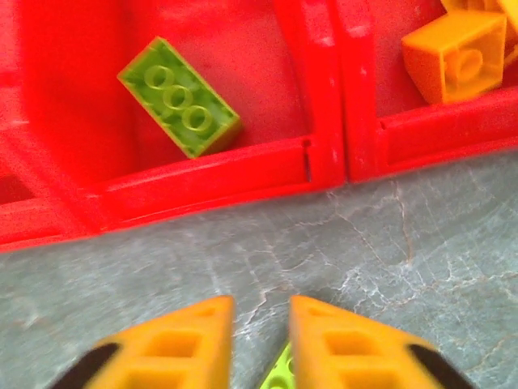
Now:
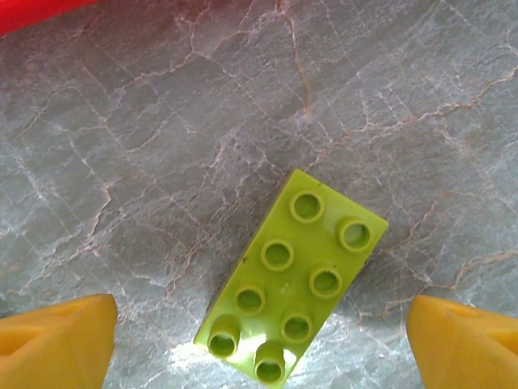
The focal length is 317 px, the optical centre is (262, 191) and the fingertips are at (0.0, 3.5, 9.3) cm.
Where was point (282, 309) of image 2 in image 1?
out of view
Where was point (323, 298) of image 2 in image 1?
out of view
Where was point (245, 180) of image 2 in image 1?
[361, 302]
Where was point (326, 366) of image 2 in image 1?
out of view
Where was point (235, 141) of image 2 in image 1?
[357, 275]
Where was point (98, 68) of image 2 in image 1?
[272, 214]
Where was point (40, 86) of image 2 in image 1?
[233, 220]
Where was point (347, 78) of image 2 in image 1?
[438, 244]
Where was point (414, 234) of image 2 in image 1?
[485, 363]
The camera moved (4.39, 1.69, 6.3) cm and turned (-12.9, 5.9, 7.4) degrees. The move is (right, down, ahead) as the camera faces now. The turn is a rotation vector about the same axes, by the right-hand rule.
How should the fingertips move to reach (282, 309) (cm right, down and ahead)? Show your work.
Match in image 1: out of view, so can't triangulate
Estimated depth ≈ 9.8 cm
Right of the camera = (x - centre x) · depth / focal length = (282 - 262) · 9.8 / 317 = 0.6 cm
Down from the camera = (y - centre y) · depth / focal length = (309 - 191) · 9.8 / 317 = 3.6 cm
Offset = (right, down, depth) - fingertips = (0.6, 3.6, 9.8) - (0.0, 3.5, 9.3) = (0.6, 0.1, 0.5) cm
Between the fingers? yes
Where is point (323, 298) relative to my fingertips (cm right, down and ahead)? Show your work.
Match in image 1: out of view, so can't triangulate
Estimated depth ≈ 9.5 cm
Right of the camera = (x - centre x) · depth / focal length = (323 - 262) · 9.5 / 317 = 1.8 cm
Down from the camera = (y - centre y) · depth / focal length = (298 - 191) · 9.5 / 317 = 3.2 cm
Offset = (right, down, depth) - fingertips = (1.8, 3.2, 9.5) - (0.0, 3.5, 9.3) = (1.8, -0.3, 0.2) cm
Between the fingers? yes
